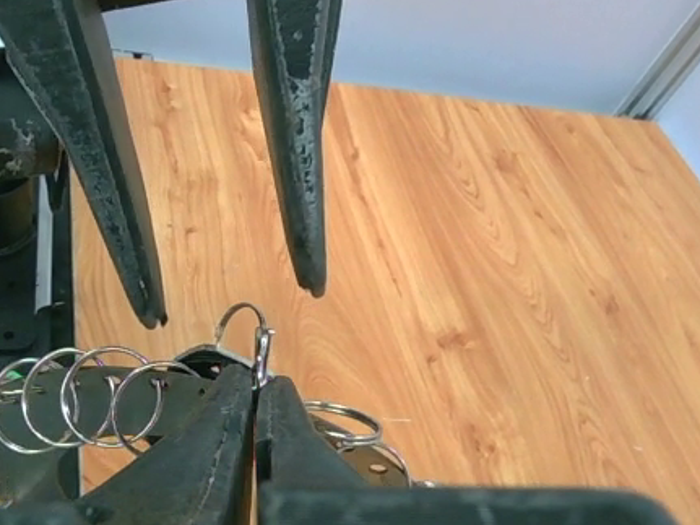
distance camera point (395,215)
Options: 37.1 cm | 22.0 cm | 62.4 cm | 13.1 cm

62.4 cm

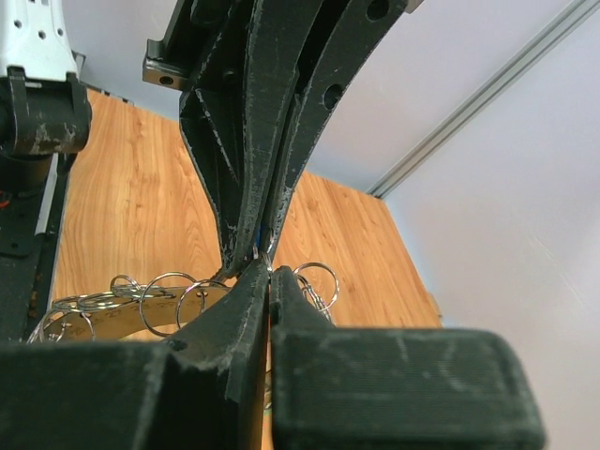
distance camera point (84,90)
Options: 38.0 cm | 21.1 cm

38.0 cm

